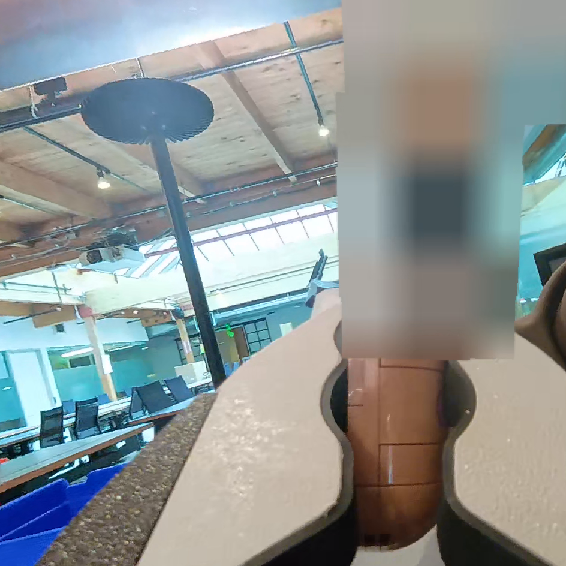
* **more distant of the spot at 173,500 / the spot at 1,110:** spot at 1,110
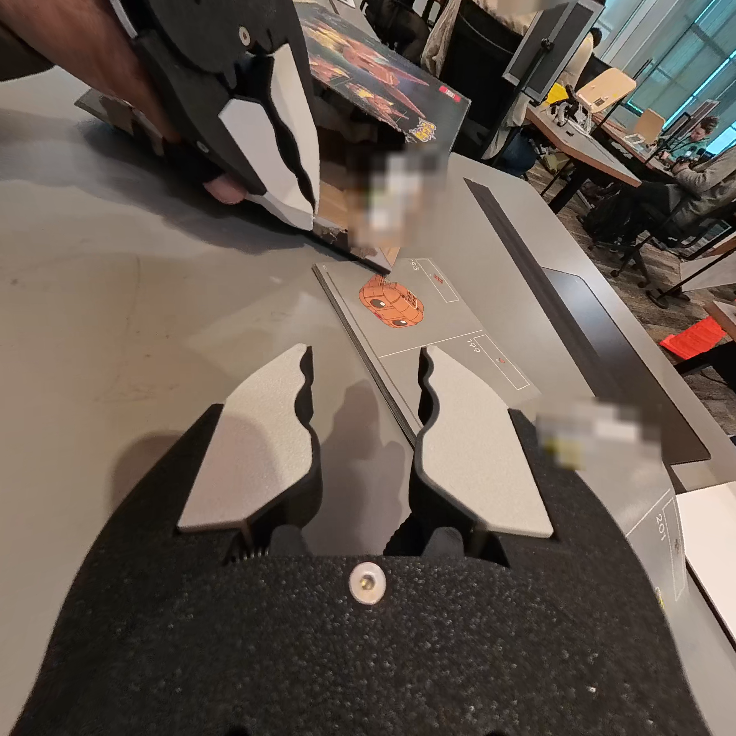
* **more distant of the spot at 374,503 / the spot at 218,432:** spot at 374,503
